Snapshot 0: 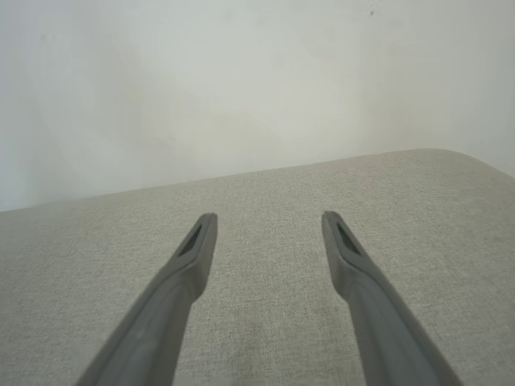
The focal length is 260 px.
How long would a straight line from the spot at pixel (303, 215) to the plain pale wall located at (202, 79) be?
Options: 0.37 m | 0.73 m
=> 0.37 m
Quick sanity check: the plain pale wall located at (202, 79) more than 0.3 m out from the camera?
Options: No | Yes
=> Yes
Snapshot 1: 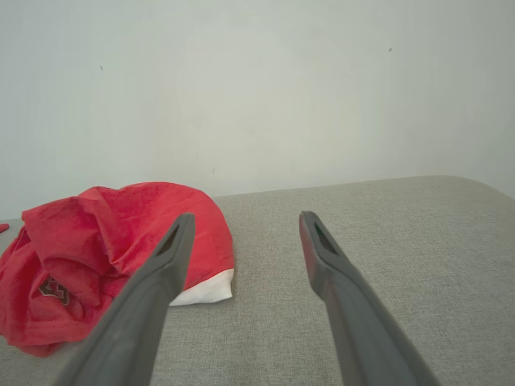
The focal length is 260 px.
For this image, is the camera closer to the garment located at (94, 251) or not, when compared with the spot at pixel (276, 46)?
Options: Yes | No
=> Yes
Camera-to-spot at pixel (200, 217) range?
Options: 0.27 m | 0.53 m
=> 0.27 m
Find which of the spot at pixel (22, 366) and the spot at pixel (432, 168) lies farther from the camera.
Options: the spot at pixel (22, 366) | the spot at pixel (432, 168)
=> the spot at pixel (432, 168)
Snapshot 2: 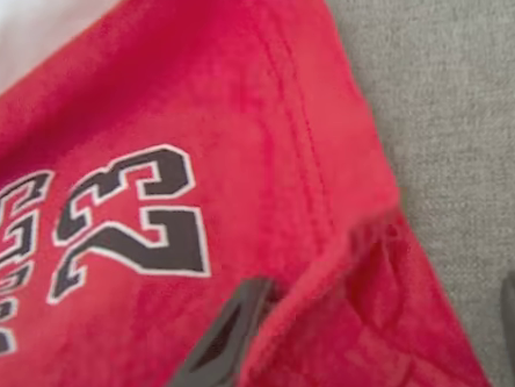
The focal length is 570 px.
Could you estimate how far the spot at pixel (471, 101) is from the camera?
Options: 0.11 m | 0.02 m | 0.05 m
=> 0.11 m
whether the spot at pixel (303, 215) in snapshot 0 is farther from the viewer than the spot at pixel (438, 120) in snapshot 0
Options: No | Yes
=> No
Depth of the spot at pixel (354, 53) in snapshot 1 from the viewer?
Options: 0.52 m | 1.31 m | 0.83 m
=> 0.52 m
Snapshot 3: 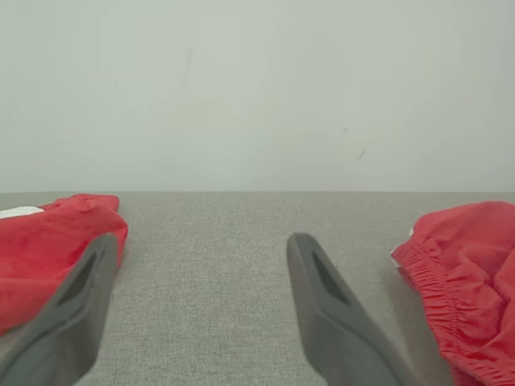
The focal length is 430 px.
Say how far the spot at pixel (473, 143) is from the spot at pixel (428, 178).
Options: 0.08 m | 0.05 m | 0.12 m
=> 0.08 m
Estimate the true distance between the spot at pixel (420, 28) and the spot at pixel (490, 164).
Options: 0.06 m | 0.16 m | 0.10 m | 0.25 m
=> 0.25 m
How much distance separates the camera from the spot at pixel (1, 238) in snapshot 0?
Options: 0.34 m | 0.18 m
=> 0.34 m
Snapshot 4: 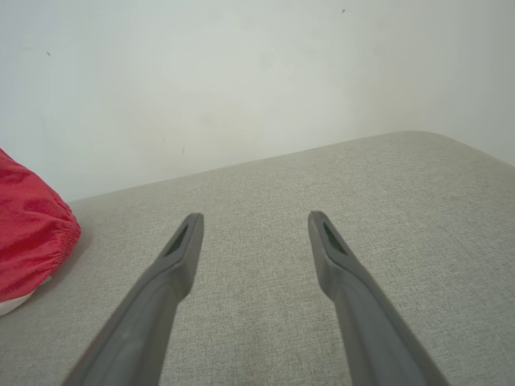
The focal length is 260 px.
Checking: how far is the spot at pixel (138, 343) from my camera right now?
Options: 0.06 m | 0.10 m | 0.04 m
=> 0.06 m
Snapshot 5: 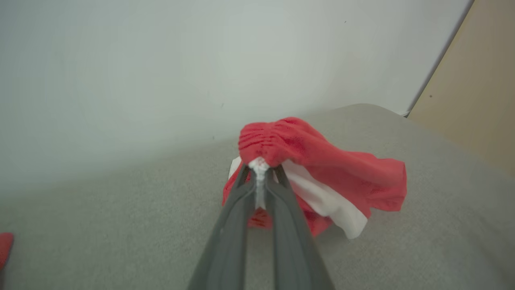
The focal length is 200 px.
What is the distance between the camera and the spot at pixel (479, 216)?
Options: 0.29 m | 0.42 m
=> 0.29 m
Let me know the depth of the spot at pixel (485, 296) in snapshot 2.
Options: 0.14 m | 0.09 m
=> 0.09 m
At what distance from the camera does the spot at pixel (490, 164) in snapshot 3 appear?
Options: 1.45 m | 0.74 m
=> 0.74 m
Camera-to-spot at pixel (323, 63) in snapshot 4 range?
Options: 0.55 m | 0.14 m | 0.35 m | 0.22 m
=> 0.55 m
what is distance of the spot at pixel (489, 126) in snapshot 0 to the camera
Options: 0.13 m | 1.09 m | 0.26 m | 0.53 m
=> 0.53 m
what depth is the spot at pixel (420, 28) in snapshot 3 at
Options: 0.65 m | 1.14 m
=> 0.65 m
